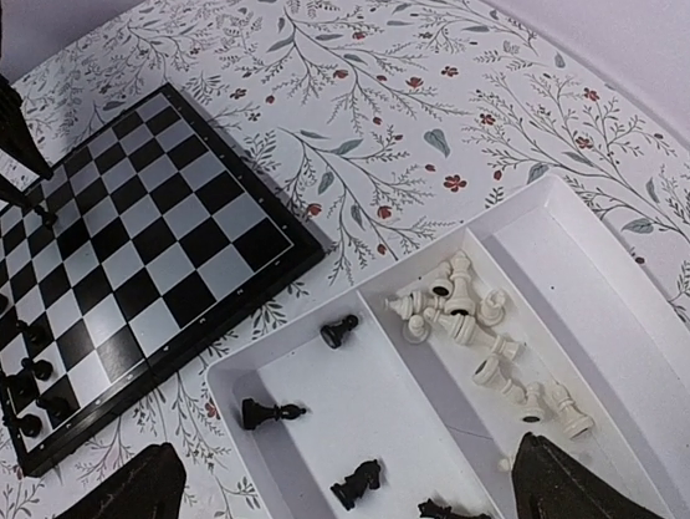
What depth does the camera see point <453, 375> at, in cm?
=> 24.5 cm
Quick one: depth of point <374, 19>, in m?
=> 0.439 m
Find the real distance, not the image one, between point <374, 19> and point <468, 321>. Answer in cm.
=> 37.3 cm
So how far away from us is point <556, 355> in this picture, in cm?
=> 22.3 cm
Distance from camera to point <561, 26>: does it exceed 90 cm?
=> no
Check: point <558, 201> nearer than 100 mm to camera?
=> no
